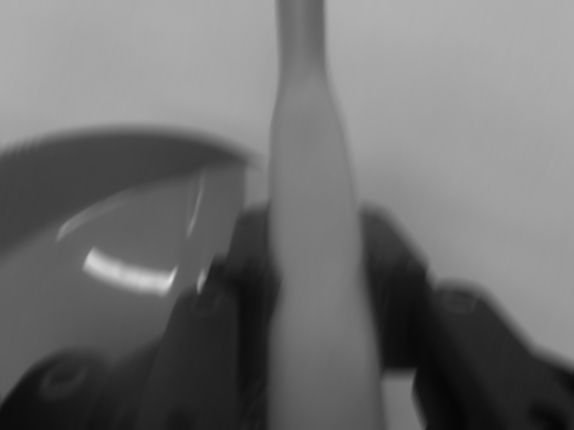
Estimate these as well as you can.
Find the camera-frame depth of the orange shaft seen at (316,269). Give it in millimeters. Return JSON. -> {"answer_mm": 87}
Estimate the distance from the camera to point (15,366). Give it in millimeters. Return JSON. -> {"answer_mm": 131}
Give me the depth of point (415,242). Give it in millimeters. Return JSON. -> {"answer_mm": 168}
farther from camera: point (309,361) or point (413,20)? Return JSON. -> {"answer": "point (413,20)"}
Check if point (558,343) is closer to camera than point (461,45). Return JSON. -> {"answer": true}
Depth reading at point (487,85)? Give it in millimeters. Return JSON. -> {"answer_mm": 226}
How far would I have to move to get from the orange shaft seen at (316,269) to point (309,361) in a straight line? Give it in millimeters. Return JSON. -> {"answer_mm": 20}
